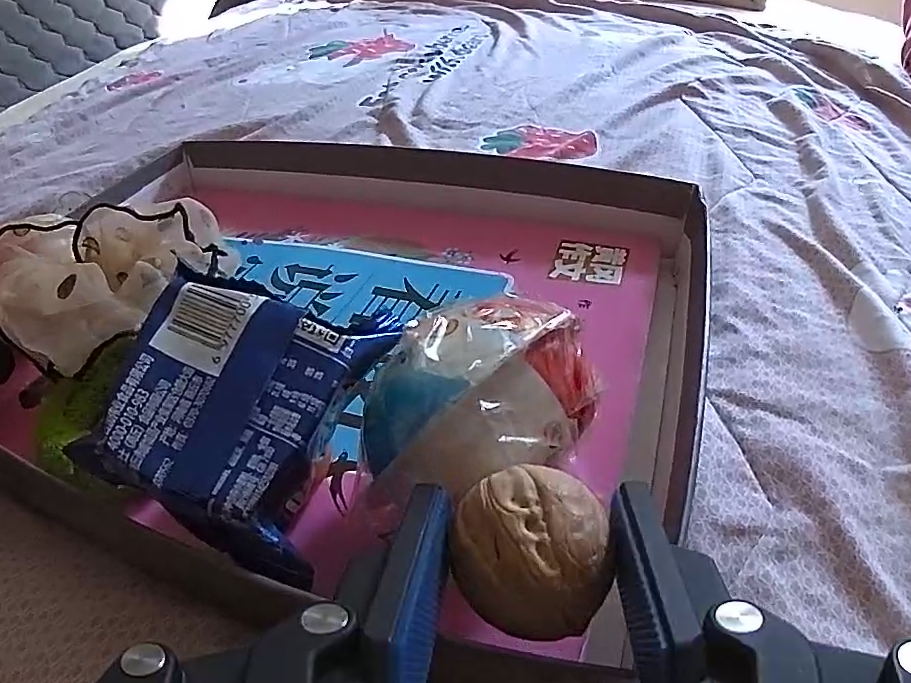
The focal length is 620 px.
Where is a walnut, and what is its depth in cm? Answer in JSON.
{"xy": [531, 540], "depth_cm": 10.3}
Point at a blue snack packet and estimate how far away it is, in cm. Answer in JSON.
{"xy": [231, 391], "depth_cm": 11.8}
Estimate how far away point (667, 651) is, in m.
0.07
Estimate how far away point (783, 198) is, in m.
0.33
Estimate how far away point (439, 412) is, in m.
0.13
